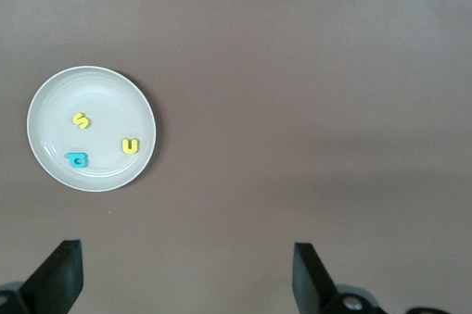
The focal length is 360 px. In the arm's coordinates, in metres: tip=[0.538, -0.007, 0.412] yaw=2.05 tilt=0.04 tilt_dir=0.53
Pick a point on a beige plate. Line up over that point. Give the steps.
Beige plate: pixel (101, 89)
Going straight down, the gripper lands at: (204, 117)
Gap right in the picture: about -0.160 m
Gap up in the picture: about 0.048 m
Picture right, in the arm's axes = (cos(yaw), sin(yaw)) = (cos(2.05), sin(2.05)) = (-0.461, 0.887)
Picture up, in the arm's axes = (-sin(yaw), cos(yaw)) = (-0.887, -0.461)
Move = gap right * picture right + gap up * picture up = -0.160 * (-0.461, 0.887) + 0.048 * (-0.887, -0.461) = (0.031, -0.164) m
Target = tip + move = (0.538, -0.007) + (0.031, -0.164) = (0.569, -0.171) m
Length of the move = sqrt(0.031^2 + (-0.164)^2) = 0.167 m
Lined up already (within 0.02 m)? 0.167 >= 0.02, so no
